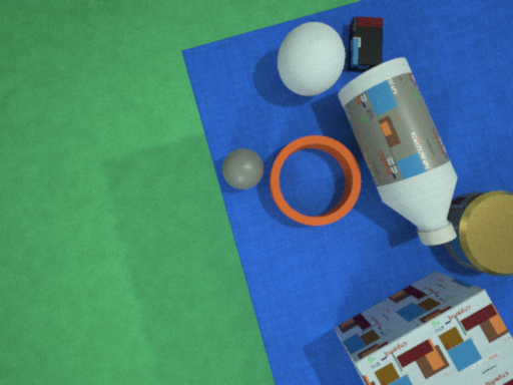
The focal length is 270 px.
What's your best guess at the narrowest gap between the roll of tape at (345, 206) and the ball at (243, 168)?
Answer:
0.8 cm
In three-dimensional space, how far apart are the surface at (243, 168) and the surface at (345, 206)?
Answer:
11.0 cm
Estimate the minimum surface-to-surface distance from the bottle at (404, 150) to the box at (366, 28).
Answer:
1.4 cm
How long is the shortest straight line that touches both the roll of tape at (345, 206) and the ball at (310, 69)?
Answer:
4.1 cm
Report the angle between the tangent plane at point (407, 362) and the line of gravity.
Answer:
90 degrees
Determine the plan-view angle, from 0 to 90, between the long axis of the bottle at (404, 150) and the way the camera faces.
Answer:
21 degrees
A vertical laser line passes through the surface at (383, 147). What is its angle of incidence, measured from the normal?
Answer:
51 degrees
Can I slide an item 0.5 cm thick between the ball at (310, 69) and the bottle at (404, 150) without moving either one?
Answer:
yes
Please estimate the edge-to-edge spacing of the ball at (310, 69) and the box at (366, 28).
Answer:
1.9 cm
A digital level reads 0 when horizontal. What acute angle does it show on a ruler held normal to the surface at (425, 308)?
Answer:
0 degrees
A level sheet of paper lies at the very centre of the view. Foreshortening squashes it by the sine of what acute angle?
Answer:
88 degrees
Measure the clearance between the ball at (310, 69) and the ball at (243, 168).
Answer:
7.4 cm
